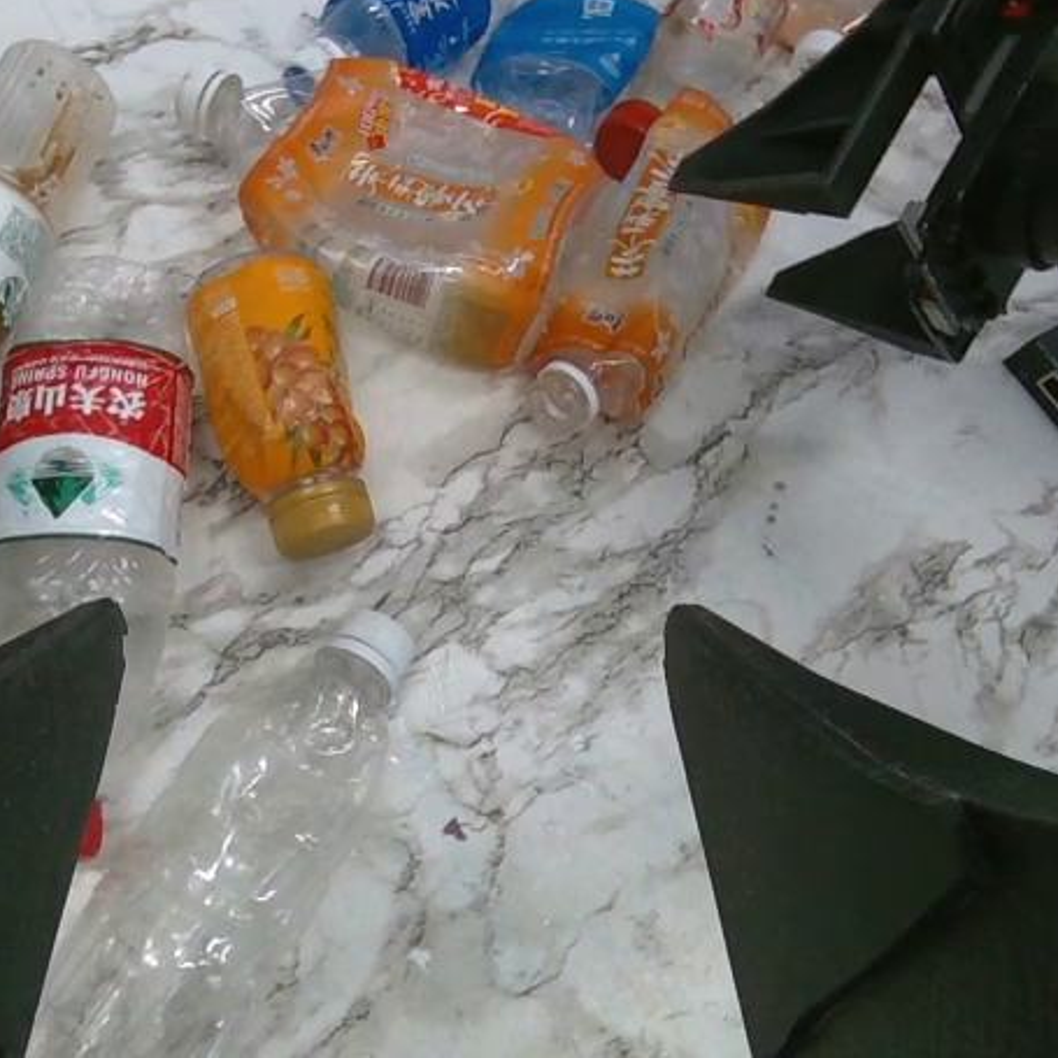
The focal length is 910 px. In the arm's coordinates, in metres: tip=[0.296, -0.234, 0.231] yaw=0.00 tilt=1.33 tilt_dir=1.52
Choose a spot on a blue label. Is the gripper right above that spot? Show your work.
Blue label: pixel (603, 29)
Where the gripper would land: (304, 807)
Error right in the picture ≈ 0.127 m
Error up in the picture ≈ 0.384 m
Picture right, in the arm's axes = (cos(yaw), sin(yaw)) = (cos(0.00), sin(0.00)) = (1.000, 0.000)
Picture up, in the arm's axes = (-sin(yaw), cos(yaw)) = (0.000, 1.000)
Move = error right × picture right + error up × picture up = 0.127 × (1.000, 0.000) + 0.384 × (0.000, 1.000) = (0.127, 0.384) m
Target = tip + move = (0.296, -0.234) + (0.127, 0.384) = (0.423, 0.150) m
Length of the move = √(0.127² + 0.384²) = 0.404 m
Lined up (within 0.02 m)? 0.404 ≥ 0.02, so no
